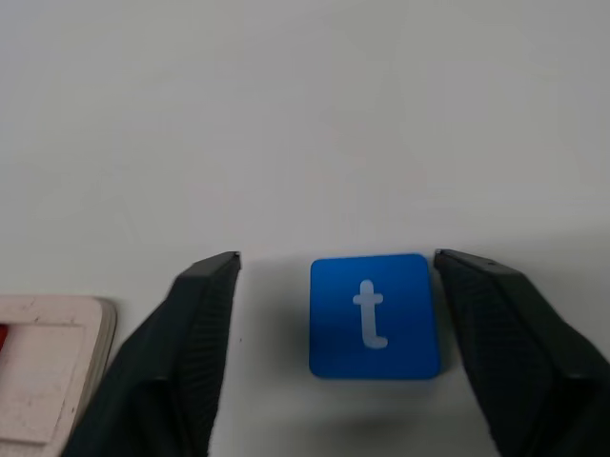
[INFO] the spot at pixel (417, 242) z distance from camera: 11.8 centimeters.
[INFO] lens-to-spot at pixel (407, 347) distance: 9.9 centimeters.
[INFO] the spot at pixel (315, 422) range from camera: 10.0 centimeters.
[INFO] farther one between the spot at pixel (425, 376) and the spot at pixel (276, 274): The spot at pixel (276, 274).
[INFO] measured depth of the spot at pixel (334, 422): 10.0 centimeters.
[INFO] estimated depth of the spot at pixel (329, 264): 11.6 centimeters.
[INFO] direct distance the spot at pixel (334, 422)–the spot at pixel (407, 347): 2.8 centimeters.
